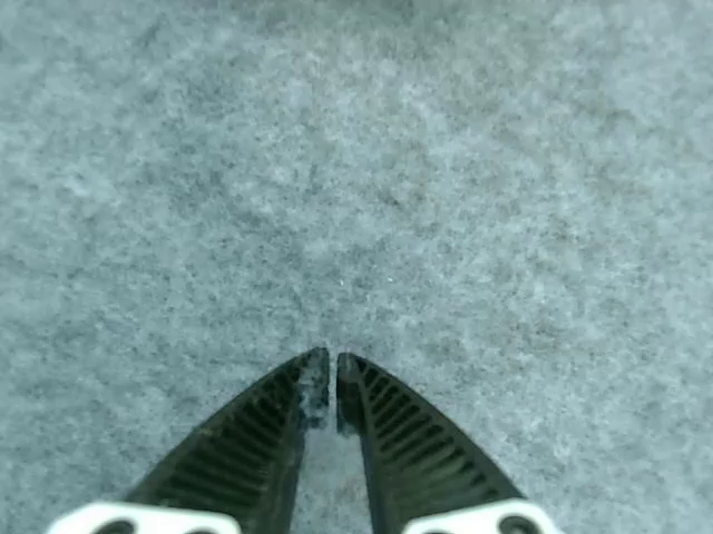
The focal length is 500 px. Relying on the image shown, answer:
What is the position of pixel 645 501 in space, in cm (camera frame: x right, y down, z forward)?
(7.3, 6.2, 13.3)

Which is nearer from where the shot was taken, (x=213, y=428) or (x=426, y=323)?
(x=213, y=428)

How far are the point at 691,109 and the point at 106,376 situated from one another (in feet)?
0.599

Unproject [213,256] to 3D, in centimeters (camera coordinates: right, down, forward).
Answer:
(-4.3, -0.3, 13.9)

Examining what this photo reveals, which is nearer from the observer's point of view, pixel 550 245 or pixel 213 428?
pixel 213 428

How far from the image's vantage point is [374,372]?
0.376 ft

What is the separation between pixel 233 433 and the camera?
0.310 feet

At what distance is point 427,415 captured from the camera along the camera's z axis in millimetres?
100

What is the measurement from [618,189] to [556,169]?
1.9cm

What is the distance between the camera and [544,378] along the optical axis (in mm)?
137

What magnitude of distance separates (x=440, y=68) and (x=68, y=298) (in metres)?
0.123

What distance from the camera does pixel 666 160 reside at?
14.7cm

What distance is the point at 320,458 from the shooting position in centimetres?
13.2

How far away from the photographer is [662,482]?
13.4 cm

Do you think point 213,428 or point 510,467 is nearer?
point 213,428

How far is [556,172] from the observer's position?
145 mm

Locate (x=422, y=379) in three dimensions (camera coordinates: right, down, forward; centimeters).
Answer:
(1.5, 3.0, 13.6)

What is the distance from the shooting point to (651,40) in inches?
6.00

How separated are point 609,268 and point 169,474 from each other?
0.121 m

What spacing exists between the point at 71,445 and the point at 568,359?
13.3 cm

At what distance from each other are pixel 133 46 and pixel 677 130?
162 millimetres
